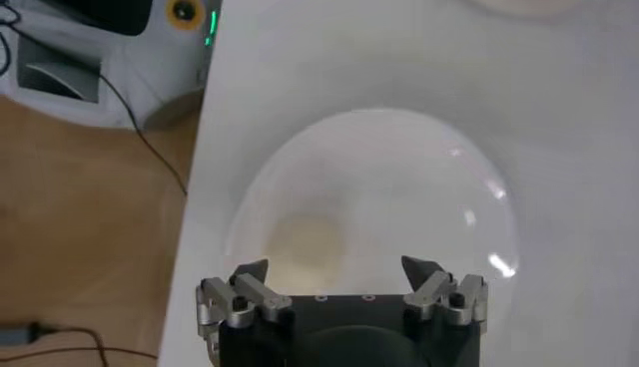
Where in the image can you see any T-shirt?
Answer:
Not in frame.
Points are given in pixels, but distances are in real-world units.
Please determine how far apart the spot at pixel 573,230 and the spot at pixel 216,91 are. Write numbers in words.
Answer:
Forty-five centimetres.
How far does the camera sit from the plate near 419,179? Write numbers in words.
Answer:
Thirty-six centimetres.
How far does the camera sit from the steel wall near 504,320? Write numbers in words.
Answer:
No steel wall in view.
The spot at pixel 259,242 is how far from the camera? Write numbers in words.
Answer:
Thirty-three centimetres.
